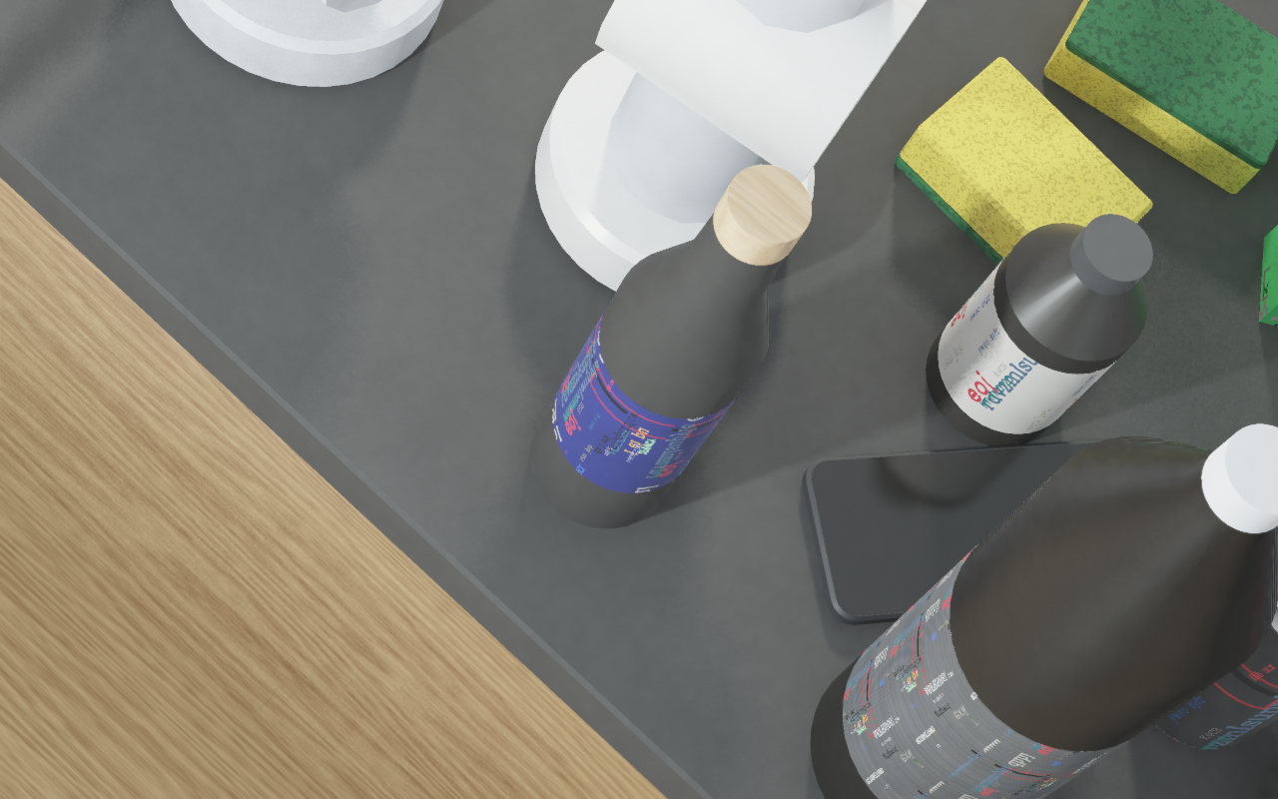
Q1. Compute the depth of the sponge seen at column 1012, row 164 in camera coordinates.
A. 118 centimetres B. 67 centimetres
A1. A.

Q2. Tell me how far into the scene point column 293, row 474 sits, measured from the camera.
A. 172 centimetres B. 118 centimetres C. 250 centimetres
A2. A.

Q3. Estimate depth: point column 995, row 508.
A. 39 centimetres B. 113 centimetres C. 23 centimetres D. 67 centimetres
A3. B.

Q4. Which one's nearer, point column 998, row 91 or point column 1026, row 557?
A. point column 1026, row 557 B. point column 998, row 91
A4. A.

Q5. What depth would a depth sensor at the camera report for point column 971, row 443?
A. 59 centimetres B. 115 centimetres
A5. B.

